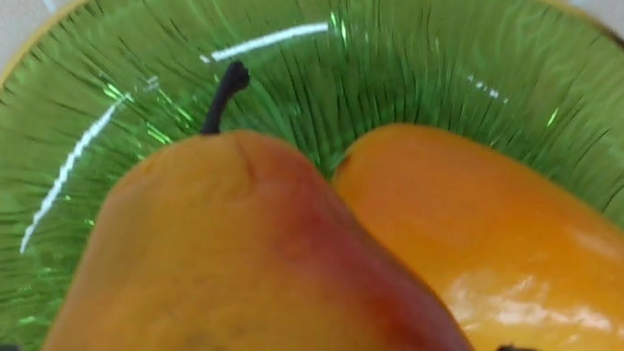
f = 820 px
Relative to the camera, the spot at column 98, row 198 sits at a depth of 0.24 m.
The z-distance from the camera to the spot at column 390, row 151 is 0.24 m.
Relative to the camera, the spot at column 2, row 120 sits at a depth of 0.23 m.
Measured point to point, the spot at column 174, row 22 and the spot at column 482, row 78 are 0.10 m apart.
The depth at the spot at column 174, row 22 is 0.25 m.
